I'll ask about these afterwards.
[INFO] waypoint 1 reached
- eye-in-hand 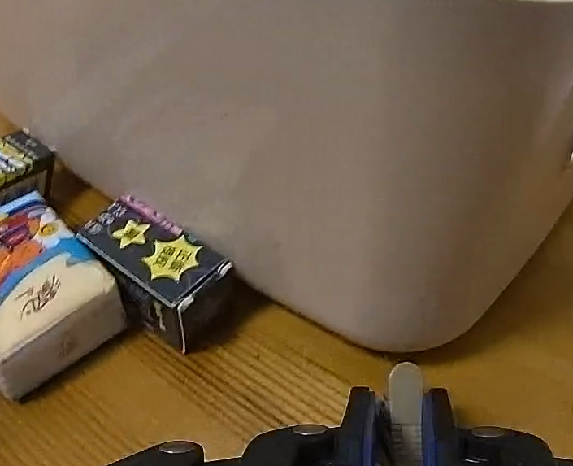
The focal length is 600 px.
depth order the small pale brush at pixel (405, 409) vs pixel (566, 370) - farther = Pixel (566, 370)
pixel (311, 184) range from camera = 14.6 centimeters
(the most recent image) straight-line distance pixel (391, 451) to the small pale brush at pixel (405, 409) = 0.9 centimeters
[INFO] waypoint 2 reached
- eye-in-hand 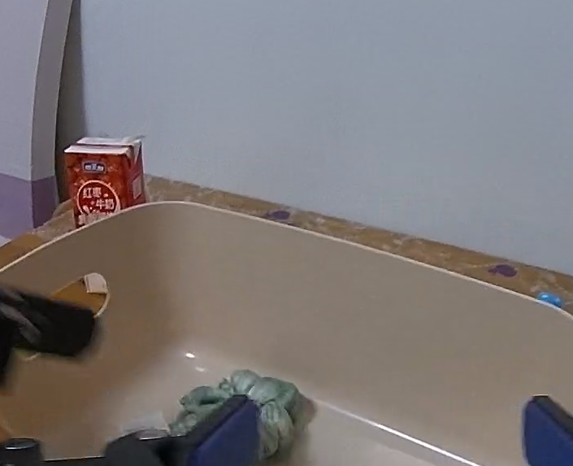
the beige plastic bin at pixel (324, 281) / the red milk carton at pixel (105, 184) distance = 21.5 centimeters
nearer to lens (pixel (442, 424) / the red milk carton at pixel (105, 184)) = Pixel (442, 424)
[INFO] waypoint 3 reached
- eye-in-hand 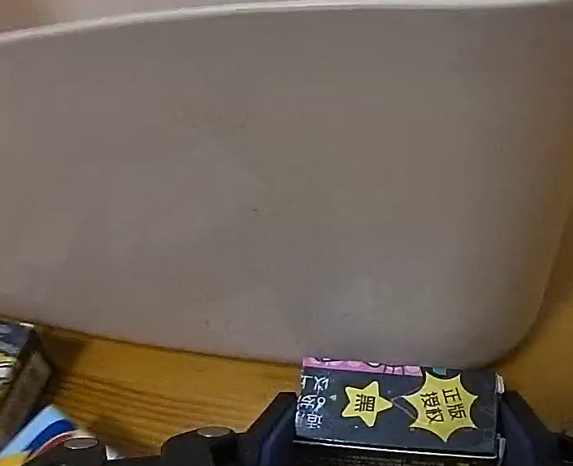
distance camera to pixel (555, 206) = 12.2 centimeters
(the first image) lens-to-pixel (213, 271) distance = 18.1 centimeters
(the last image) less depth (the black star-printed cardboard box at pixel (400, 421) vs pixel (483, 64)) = Pixel (483, 64)
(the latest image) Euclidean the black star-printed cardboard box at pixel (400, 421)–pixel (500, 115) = 6.5 centimeters
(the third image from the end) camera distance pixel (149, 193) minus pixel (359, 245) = 5.2 centimeters
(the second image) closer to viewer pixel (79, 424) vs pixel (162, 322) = Pixel (79, 424)
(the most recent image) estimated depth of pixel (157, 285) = 15.2 centimeters
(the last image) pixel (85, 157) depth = 12.1 centimeters
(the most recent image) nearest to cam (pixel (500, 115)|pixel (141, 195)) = Pixel (500, 115)
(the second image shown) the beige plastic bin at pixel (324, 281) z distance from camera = 35.4 centimeters
